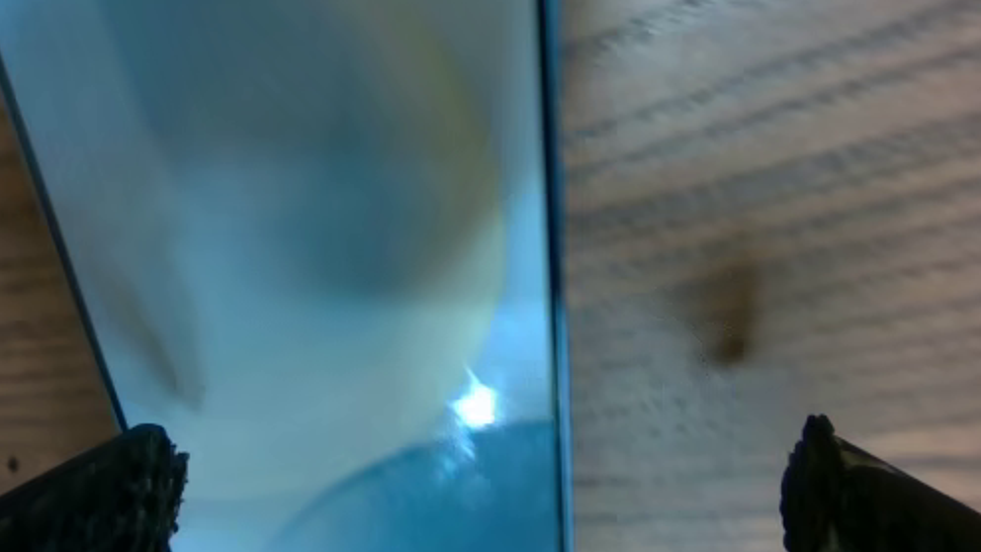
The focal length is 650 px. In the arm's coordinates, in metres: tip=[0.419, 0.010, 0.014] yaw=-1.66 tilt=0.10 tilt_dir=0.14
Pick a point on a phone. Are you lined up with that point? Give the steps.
Phone: pixel (273, 36)
Going straight down, the gripper lands at: (487, 420)
Offset right in the picture ≈ -0.028 m
Offset up in the picture ≈ 0.060 m
Picture right, in the arm's axes = (cos(yaw), sin(yaw)) = (cos(-1.66), sin(-1.66)) = (-0.089, -0.996)
Picture up, in the arm's axes = (-sin(yaw), cos(yaw)) = (0.996, -0.089)
Move = offset right · picture right + offset up · picture up = -0.028 · (-0.089, -0.996) + 0.060 · (0.996, -0.089) = (0.062, 0.023) m
Goal = tip + move = (0.419, 0.010) + (0.062, 0.023) = (0.481, 0.033) m
Distance to move = √(0.062² + 0.023²) = 0.066 m
Lined up (within 0.02 m)? 0.066 ≥ 0.02, so no
